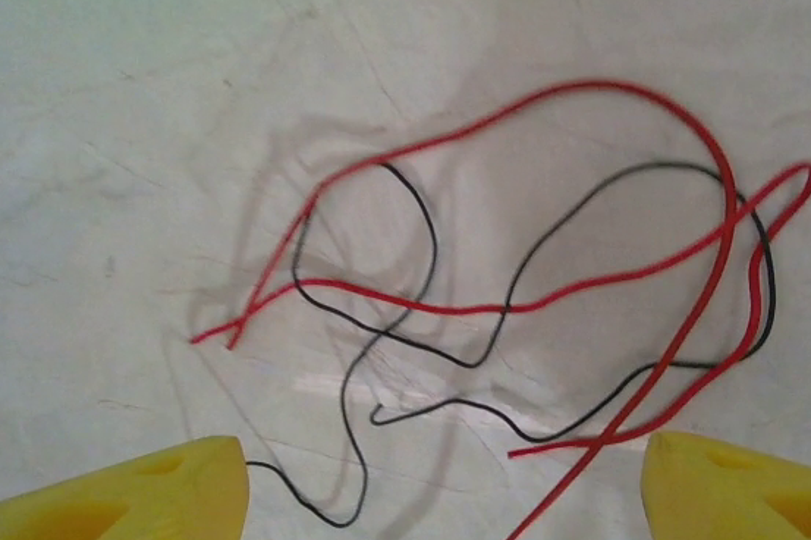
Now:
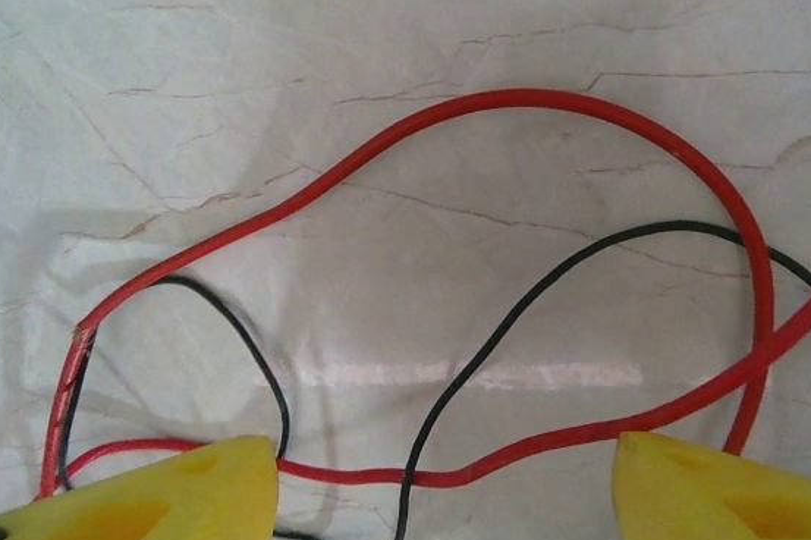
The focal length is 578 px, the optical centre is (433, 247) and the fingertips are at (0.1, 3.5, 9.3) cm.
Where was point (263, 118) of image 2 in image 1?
[475, 68]
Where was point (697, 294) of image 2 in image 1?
[703, 209]
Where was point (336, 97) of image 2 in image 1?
[523, 62]
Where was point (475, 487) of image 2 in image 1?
[544, 313]
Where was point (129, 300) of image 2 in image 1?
[346, 178]
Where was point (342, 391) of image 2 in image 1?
[479, 249]
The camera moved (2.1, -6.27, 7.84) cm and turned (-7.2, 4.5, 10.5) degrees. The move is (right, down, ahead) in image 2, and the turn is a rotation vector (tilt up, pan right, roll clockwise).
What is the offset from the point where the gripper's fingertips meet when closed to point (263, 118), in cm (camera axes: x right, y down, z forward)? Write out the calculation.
Same point in image 1: (475, 68)
Lens distortion: small
Without the rotation = (475, 68) rotated by (7.2, -4.5, -10.5) degrees = (389, -16)
Disparity in y = -16 - 118 = -134 px
Pixels from centre = -16 - 247 = -263 px
Depth = (focal length · move down - pixels from centre · move ahead) / disparity = (578 · (-6.27) - (-263) · 7.84) / (-134) = (-3624.06 - (-2061.92)) / (-134) = -1562.14 / (-134) = 11.7 cm
Right of the camera = (x - centre x) · depth / focal length = (263 - 433) · 11.7 / 578 = -3.4 cm
Down from the camera = (y - centre y) · depth / focal length = (118 - 247) · 11.7 / 578 = -2.6 cm
From the fingertips = (right, down, depth) - fingertips = (-3.4, -2.6, 11.7) - (0.1, 3.5, 9.3) = (-3.5, -6.1, 2.4) cm
Between the fingers? no
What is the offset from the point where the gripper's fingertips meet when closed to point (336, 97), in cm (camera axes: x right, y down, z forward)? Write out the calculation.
Same point in image 1: (523, 62)
Lens distortion: small
Without the rotation = (523, 62) rotated by (7.2, -4.5, -10.5) degrees = (437, -30)
Disparity in y = -30 - 97 = -127 px
Pixels from centre = -30 - 247 = -277 px
Depth = (focal length · move down - pixels from centre · move ahead) / disparity = (578 · (-6.27) - (-277) · 7.84) / (-127) = (-3624.06 - (-2171.68)) / (-127) = -1452.38 / (-127) = 11.4 cm
Right of the camera = (x - centre x) · depth / focal length = (336 - 433) · 11.4 / 578 = -1.9 cm
Down from the camera = (y - centre y) · depth / focal length = (97 - 247) · 11.4 / 578 = -3.0 cm
From the fingertips = (right, down, depth) - fingertips = (-1.9, -3.0, 11.4) - (0.1, 3.5, 9.3) = (-2.0, -6.5, 2.1) cm
Between the fingers? no
